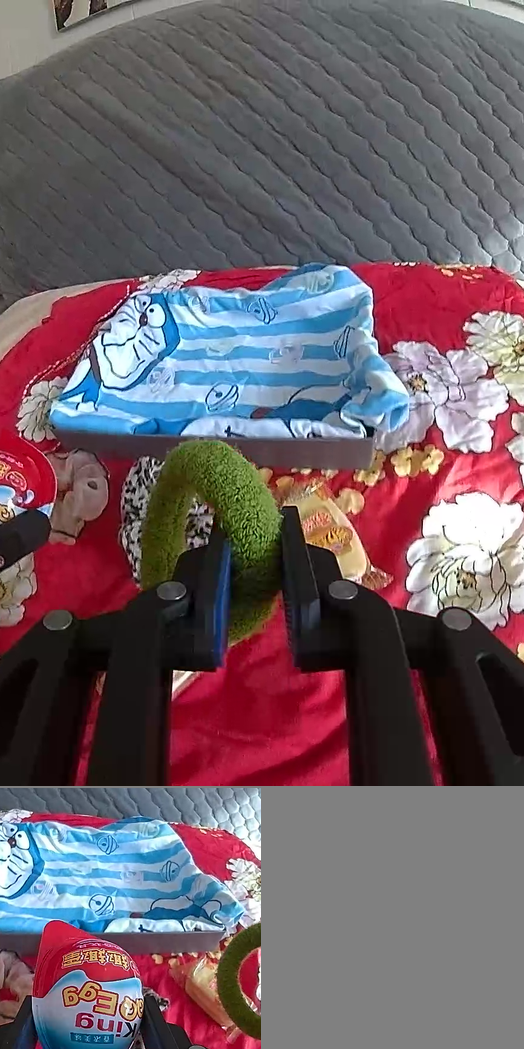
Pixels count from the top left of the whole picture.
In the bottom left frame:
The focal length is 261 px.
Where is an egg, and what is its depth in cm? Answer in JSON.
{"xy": [87, 1008], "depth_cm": 9.1}
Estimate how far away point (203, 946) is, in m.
0.302
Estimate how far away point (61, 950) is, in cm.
11.0
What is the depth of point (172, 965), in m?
0.288
